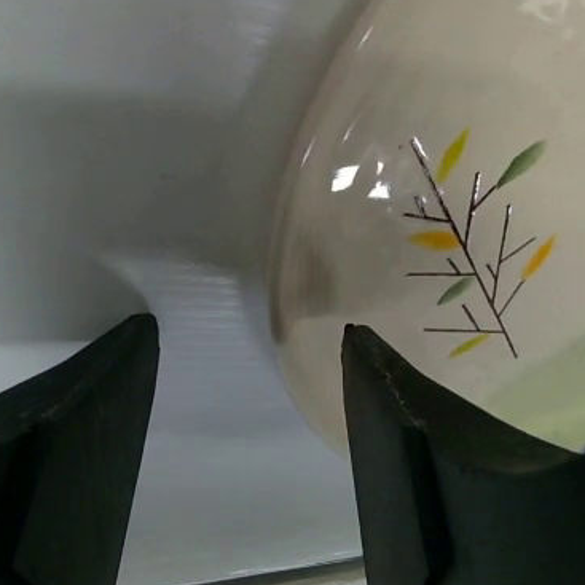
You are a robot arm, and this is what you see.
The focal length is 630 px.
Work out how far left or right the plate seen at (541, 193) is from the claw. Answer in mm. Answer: right: 74
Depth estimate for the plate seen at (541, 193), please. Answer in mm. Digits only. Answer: 159
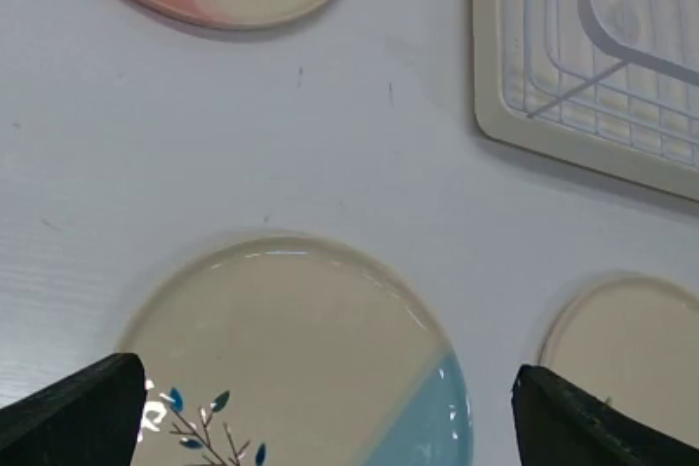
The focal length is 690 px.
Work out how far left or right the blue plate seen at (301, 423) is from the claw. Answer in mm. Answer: left: 22
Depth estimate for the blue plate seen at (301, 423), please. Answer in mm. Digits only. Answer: 368
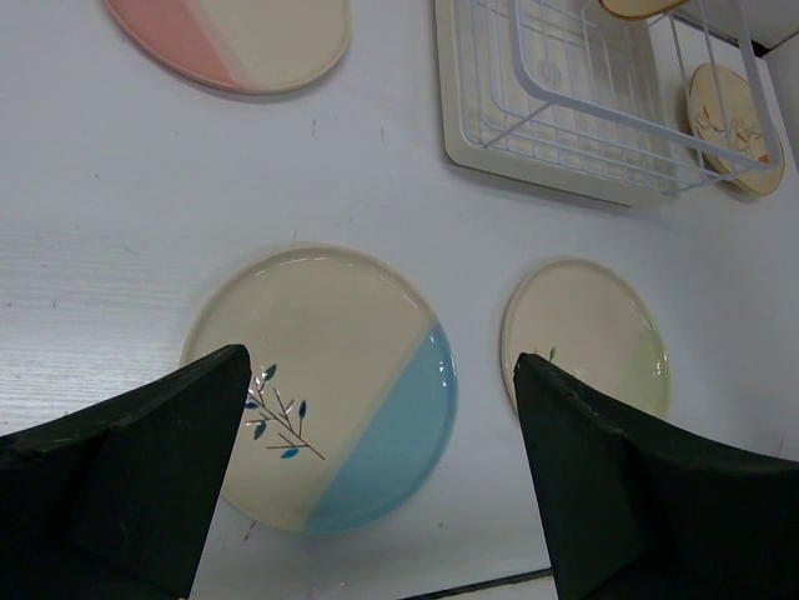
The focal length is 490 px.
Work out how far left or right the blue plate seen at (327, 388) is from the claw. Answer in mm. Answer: left: 47
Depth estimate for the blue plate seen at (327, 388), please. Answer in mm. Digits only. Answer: 359
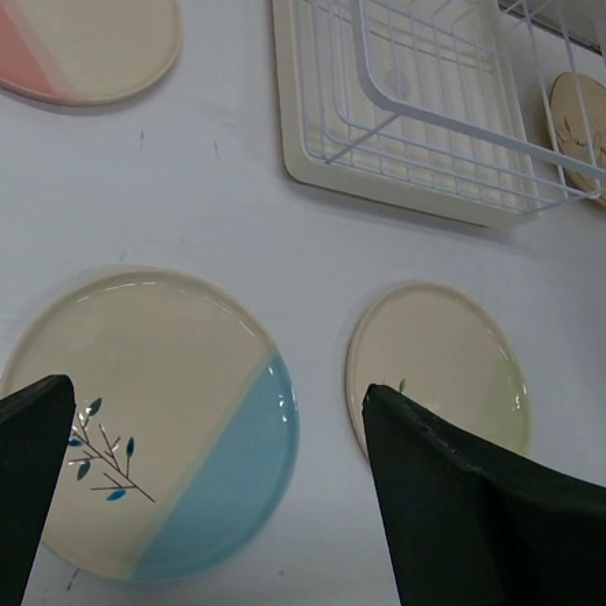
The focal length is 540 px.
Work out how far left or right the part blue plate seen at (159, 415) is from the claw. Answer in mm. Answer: left: 48
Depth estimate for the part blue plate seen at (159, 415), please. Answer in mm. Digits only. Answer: 362
